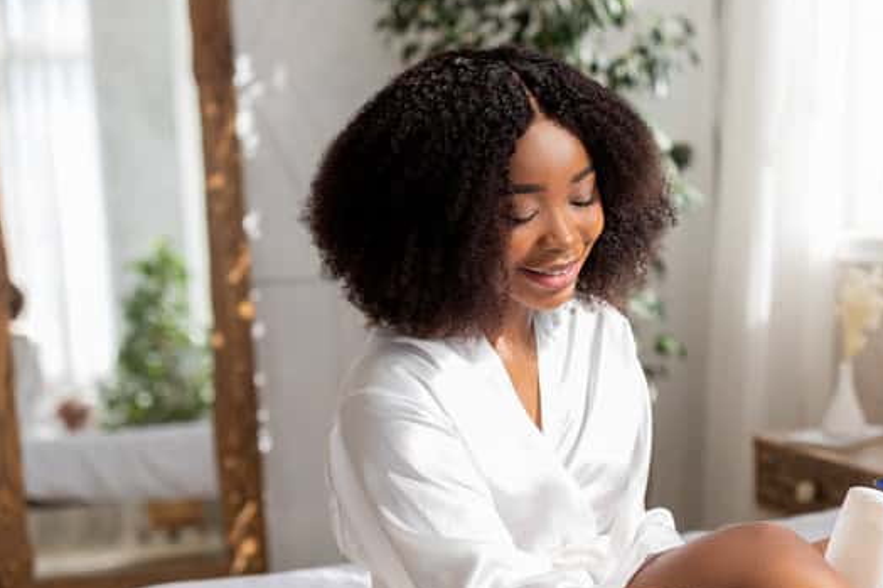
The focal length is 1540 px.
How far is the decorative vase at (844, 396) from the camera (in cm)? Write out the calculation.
Endpoints: (840, 362), (860, 437)
Actual size: about 17.6 cm
Size in the image = sqrt((860 - 840)^2 + (437 - 362)^2) = 78 px
Distance from the camera = focal length * actual size / size in the image = 1540 * 17.6 / 78 = 347.5 cm
